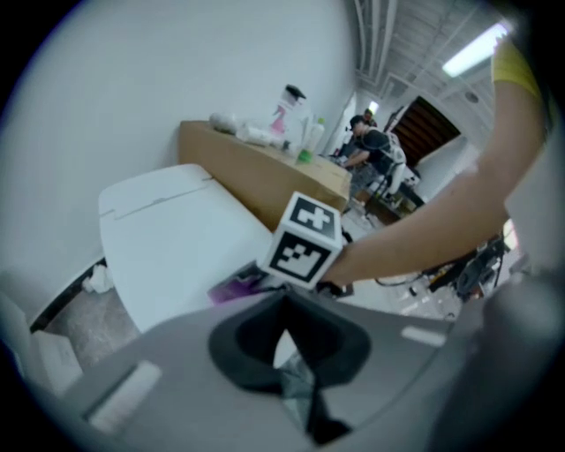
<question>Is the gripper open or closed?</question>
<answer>The gripper appears to be open, as there is a visible gap between its dark fingers.</answer>
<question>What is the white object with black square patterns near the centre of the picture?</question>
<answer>It is a cube bearing black-and-white fiducial markers.</answer>
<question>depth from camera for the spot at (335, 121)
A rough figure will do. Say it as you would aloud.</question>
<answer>One hundred inches.</answer>
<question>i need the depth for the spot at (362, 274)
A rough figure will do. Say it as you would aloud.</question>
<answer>Five inches.</answer>
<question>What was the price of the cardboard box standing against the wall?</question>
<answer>The price of the cardboard box cannot be determined from the photo.</answer>
